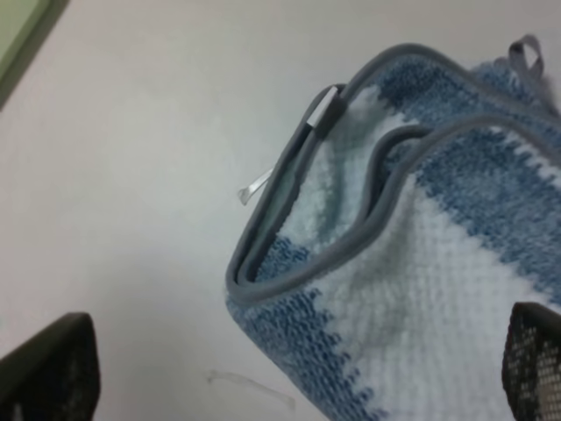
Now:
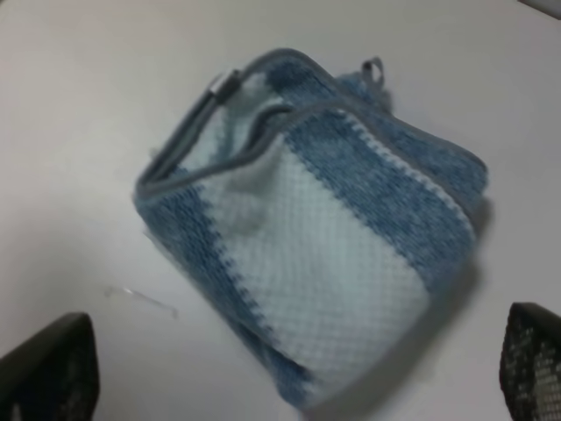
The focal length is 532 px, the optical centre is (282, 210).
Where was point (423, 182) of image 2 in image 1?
out of view
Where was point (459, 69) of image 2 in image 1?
out of view
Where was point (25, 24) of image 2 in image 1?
[82, 50]
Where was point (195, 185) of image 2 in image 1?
[306, 289]
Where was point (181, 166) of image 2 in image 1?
[282, 234]
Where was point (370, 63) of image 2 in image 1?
[520, 44]
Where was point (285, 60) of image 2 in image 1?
[404, 62]
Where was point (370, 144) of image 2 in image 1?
[543, 172]
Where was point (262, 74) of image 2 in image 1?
[374, 88]
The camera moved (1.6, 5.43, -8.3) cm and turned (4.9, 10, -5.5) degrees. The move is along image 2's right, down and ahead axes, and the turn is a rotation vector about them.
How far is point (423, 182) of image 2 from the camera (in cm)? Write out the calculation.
In image 1: out of view, so can't triangulate
Estimated depth ≈ 31.7 cm
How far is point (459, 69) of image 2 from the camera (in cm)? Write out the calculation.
In image 1: out of view, so can't triangulate
Estimated depth ≈ 42.1 cm
